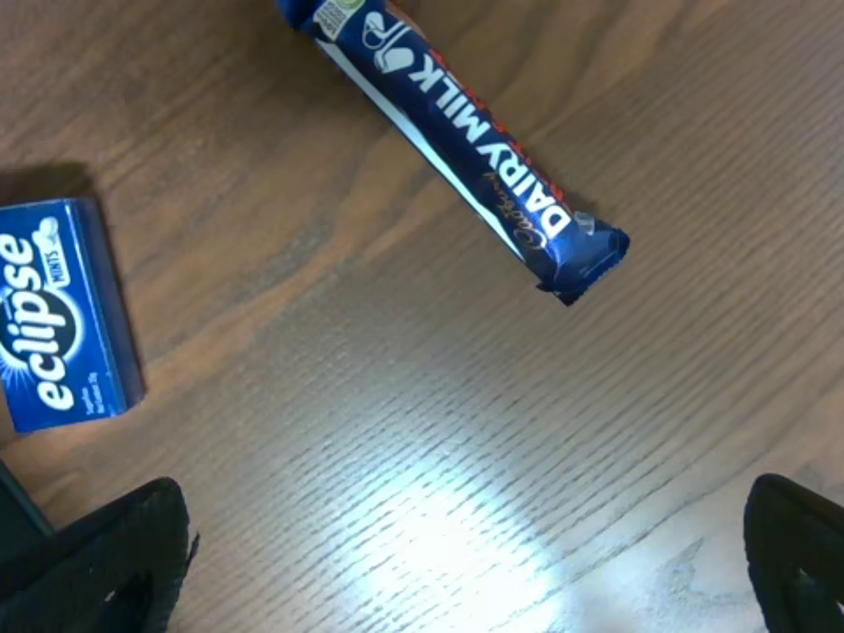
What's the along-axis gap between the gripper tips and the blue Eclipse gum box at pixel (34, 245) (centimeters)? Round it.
11 cm.
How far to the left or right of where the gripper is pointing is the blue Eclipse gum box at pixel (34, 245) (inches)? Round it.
Left 6 in.
